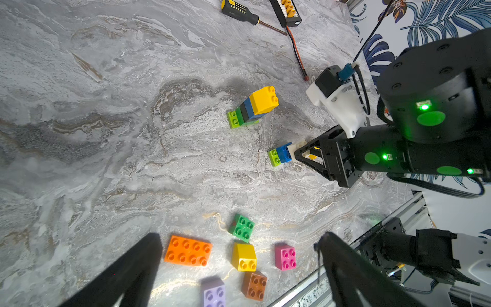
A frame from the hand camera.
Prompt: Which word wrongly describes where the orange brick at <188, 252> is relative to the pink brick at <285, 254>, left or right? Answer in JSON.
Response: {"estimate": "right"}

Prompt: If the orange brick at <188, 252> should be pushed toward the small yellow brick at <263, 98>, do the fingers go on its left or right side in the camera image? Answer in JSON.
Response: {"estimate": "left"}

